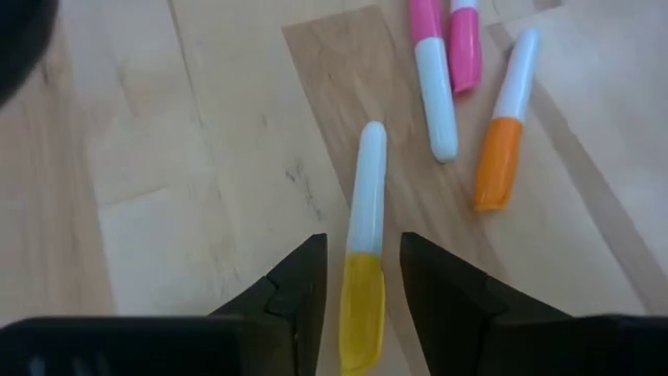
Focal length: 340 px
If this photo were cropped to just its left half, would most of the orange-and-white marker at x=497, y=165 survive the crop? No.
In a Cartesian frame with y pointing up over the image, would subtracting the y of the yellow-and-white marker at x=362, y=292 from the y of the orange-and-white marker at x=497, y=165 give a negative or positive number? Positive.
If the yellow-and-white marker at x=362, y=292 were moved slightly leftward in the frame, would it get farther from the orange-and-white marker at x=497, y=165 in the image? Yes.
